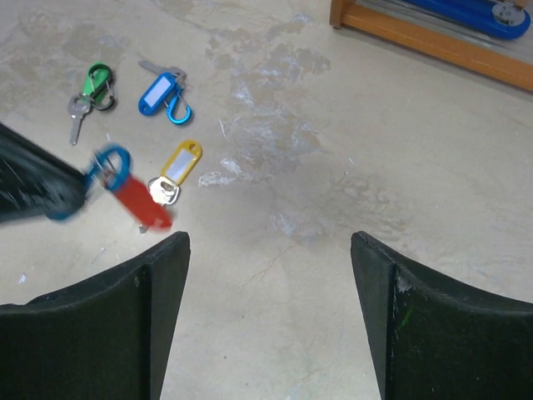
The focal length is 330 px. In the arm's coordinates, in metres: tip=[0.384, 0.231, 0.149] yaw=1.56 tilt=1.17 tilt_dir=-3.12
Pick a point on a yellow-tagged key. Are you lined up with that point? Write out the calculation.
Yellow-tagged key: pixel (187, 153)
Where the gripper would land if it went straight down: (287, 265)
Gap right in the picture ≈ -0.090 m
Gap up in the picture ≈ 0.103 m
Picture right, in the arm's axes = (cos(yaw), sin(yaw)) = (cos(1.56), sin(1.56)) = (0.011, 1.000)
Picture up, in the arm's axes = (-sin(yaw), cos(yaw)) = (-1.000, 0.011)
Move = gap right × picture right + gap up × picture up = -0.090 × (0.011, 1.000) + 0.103 × (-1.000, 0.011) = (-0.104, -0.089) m
Target = tip + move = (0.384, 0.231) + (-0.104, -0.089) = (0.280, 0.142) m
Distance to move = √((-0.104)² + (-0.089)²) = 0.137 m
Lined up (within 0.02 m)? 0.137 ≥ 0.02, so no
